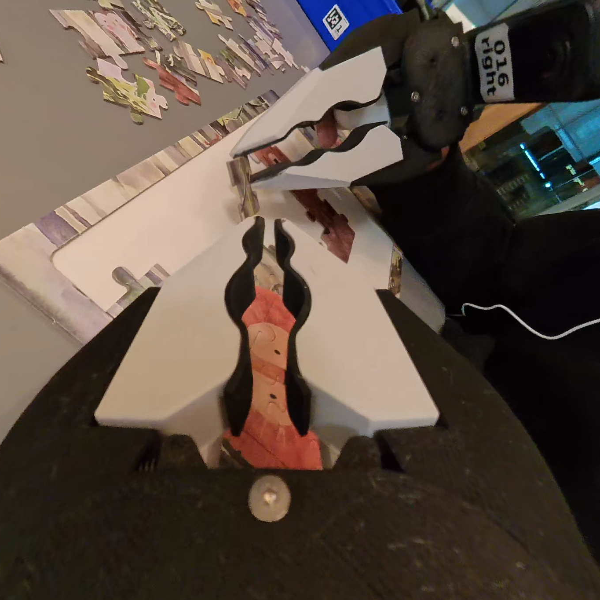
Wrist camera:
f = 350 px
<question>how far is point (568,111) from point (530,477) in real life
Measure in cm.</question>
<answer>639.2 cm</answer>
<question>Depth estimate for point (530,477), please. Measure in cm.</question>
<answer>6.3 cm</answer>
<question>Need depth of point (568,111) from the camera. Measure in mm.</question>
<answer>4724 mm</answer>
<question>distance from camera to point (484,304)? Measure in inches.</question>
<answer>14.9 in</answer>
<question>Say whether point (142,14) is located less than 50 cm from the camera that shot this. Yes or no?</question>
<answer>yes</answer>
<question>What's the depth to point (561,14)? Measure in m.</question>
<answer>0.148 m</answer>
